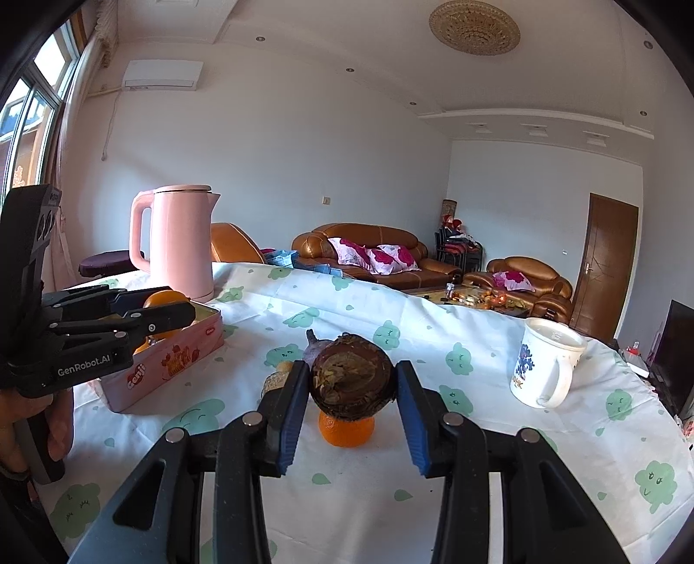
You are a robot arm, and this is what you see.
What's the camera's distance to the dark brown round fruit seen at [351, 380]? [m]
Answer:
The dark brown round fruit seen at [351, 380] appears at a camera distance of 0.11 m.
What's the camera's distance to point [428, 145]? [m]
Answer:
Point [428, 145] appears at a camera distance of 3.82 m.
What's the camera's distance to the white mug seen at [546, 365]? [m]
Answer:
The white mug seen at [546, 365] appears at a camera distance of 0.25 m.
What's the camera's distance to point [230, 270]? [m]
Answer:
Point [230, 270] appears at a camera distance of 0.56 m.
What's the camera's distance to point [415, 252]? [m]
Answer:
Point [415, 252] appears at a camera distance of 3.62 m.
